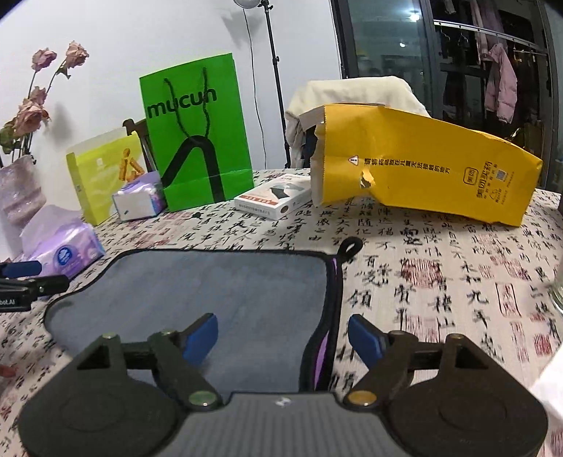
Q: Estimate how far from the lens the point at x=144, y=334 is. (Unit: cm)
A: about 19.8cm
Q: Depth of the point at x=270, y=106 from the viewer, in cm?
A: about 161.1cm
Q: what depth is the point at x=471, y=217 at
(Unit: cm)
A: about 29.0cm
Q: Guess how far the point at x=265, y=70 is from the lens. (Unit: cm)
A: about 150.6cm
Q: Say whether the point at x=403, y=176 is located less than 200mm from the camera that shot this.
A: no
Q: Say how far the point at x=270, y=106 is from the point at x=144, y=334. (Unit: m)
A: about 1.663m
